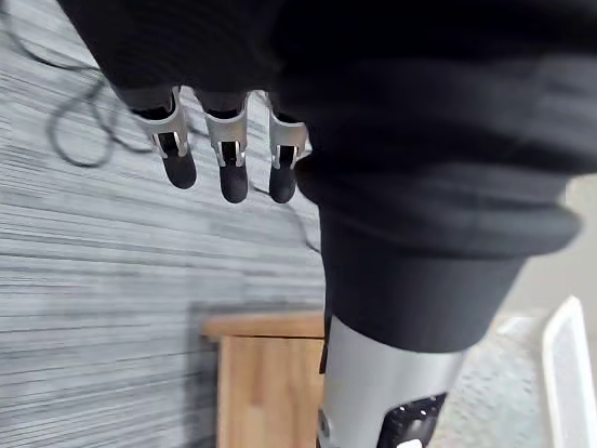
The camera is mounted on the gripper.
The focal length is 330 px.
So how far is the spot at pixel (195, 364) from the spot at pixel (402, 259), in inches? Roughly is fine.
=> It's about 29 in.
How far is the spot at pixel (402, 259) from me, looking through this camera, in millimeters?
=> About 60 mm from the camera.
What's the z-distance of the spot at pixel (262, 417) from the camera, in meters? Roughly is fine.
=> Maybe 0.47 m.
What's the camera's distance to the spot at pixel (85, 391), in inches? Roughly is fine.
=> Estimated at 21 in.
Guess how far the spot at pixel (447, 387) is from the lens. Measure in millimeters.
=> The camera is 74 mm from the spot at pixel (447, 387).
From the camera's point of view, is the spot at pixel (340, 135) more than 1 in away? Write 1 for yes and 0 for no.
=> 1
